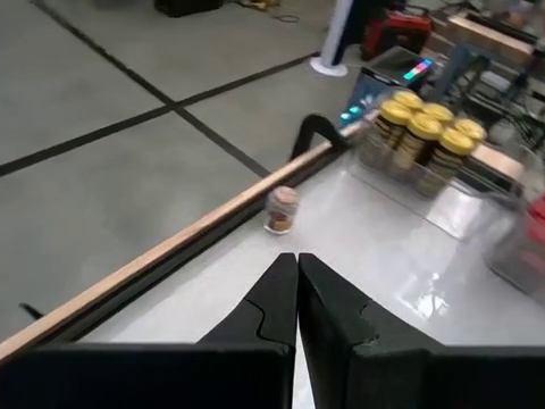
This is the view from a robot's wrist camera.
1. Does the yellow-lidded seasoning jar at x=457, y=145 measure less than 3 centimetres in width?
No.
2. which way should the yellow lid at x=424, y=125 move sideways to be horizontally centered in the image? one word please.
Left.
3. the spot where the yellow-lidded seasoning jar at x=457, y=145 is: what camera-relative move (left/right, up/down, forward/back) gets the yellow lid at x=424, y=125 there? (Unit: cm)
Right: 4.3 centimetres; down: 3.4 centimetres; back: 1.5 centimetres.
